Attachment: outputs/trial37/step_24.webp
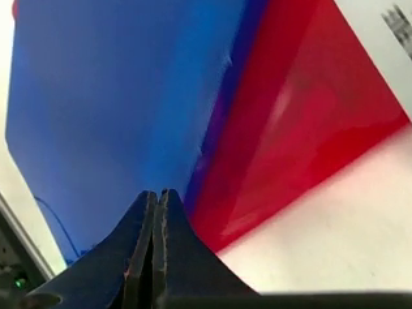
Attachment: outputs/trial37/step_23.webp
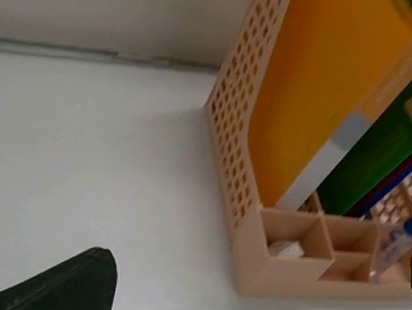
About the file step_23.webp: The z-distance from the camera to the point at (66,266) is 130 mm.
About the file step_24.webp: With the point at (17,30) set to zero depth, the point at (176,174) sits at -126 mm.
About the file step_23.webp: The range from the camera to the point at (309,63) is 521 mm.
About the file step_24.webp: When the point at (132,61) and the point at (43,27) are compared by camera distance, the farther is the point at (43,27).
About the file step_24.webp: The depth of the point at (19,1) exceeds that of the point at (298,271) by 147 mm.
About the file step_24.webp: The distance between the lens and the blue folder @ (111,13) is 265 mm.
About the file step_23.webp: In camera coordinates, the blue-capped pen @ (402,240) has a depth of 538 mm.
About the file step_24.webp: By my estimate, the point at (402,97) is 165 mm from the camera.
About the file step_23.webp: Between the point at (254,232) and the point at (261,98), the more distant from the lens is the point at (261,98).
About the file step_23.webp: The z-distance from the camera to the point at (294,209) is 549 mm.
